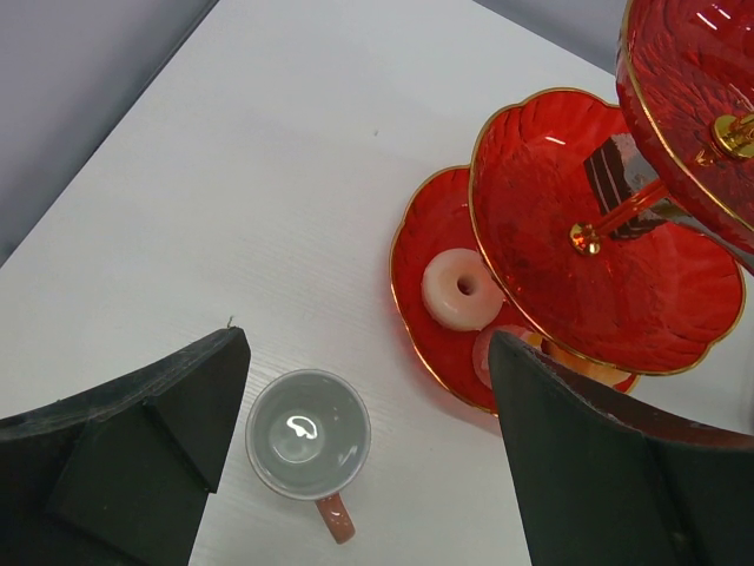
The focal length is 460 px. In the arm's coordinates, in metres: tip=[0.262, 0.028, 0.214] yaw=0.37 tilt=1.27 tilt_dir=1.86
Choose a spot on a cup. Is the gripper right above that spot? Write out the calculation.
Cup: pixel (308, 425)
Spot straight below the gripper: (320, 394)
Error right in the picture ~ -0.004 m
Error up in the picture ~ -0.016 m
Picture right, in the arm's axes = (cos(yaw), sin(yaw)) = (cos(0.37), sin(0.37)) = (0.932, 0.362)
Picture up, in the arm's axes = (-sin(yaw), cos(yaw)) = (-0.362, 0.932)
Move = error right * picture right + error up * picture up = -0.004 * (0.932, 0.362) + (-0.016) * (-0.362, 0.932) = (0.002, -0.016) m
New position = tip + move = (0.262, 0.028) + (0.002, -0.016) = (0.264, 0.012) m
Distance to move = sqrt(0.002**2 + (-0.016)**2) = 0.016 m
Lined up (within 0.02 m)? 0.016 < 0.02, so yes
